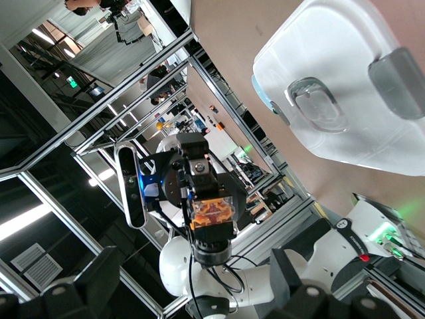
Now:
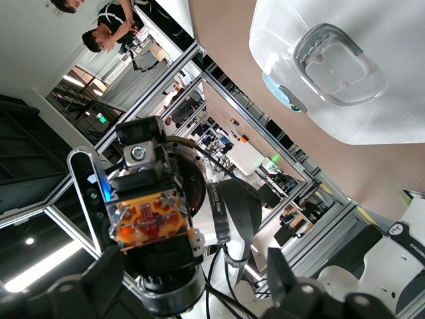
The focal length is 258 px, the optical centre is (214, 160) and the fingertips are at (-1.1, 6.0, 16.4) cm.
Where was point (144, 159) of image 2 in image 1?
[203, 171]
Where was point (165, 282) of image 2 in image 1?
[214, 247]
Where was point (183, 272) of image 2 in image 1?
[224, 243]
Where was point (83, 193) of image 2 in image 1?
[124, 178]
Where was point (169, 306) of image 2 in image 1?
[211, 260]
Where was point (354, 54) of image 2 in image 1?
[332, 102]
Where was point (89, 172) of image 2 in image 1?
[131, 163]
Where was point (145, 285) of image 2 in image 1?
[199, 246]
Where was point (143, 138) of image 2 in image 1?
[200, 155]
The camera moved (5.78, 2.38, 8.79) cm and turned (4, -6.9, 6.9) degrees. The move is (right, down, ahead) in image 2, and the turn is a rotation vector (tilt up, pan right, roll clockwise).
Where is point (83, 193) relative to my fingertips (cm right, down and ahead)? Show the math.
In image 1: (124, 178)
Lens distortion: small
Corrected for the turn = (124, 178) rotated by (-4, 6.9, -6.9) degrees = (161, 204)
Disparity in x = 161 - 83 = 78 px
Pixels from centre = 161 - 214 = -53 px
Depth = (focal length * move right - pixels from centre * move ahead) / disparity = (258 * 5.78 - (-53) * 8.79) / 78 = (1491.24 - (-465.87)) / 78 = 1957.11 / 78 = 25.1 cm
Right of the camera = (x - centre x) * depth / focal length = (83 - 214) * 25.1 / 258 = -12.7 cm
Down from the camera = (y - centre y) * depth / focal length = (193 - 160) * 25.1 / 258 = 3.2 cm
From the fingertips = (right, down, depth) - fingertips = (-12.7, 3.2, 25.1) - (-1.1, 6.0, 16.4) = (-11.6, -2.8, 8.7) cm
Would closing now pinch that exact spot? no
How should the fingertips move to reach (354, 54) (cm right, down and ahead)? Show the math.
In image 1: (332, 102)
Lens distortion: small
Corrected for the turn = (332, 102) rotated by (-4, 6.9, -6.9) degrees = (362, 101)
Disparity in y = 101 - 54 = 47 px
Pixels from centre = 101 - 160 = -59 px
Depth = (focal length * move down - pixels from centre * move ahead) / disparity = (258 * 2.38 - (-59) * 8.79) / 47 = (614.04 - (-518.61)) / 47 = 1132.65 / 47 = 24.1 cm
Right of the camera ≈ 13.4 cm
Down from the camera ≈ -10.0 cm
From the fingertips = (right, down, depth) - fingertips = (13.4, -10.0, 24.1) - (-1.1, 6.0, 16.4) = (14.5, -16.0, 7.7) cm
Would closing now pinch that exact spot? no
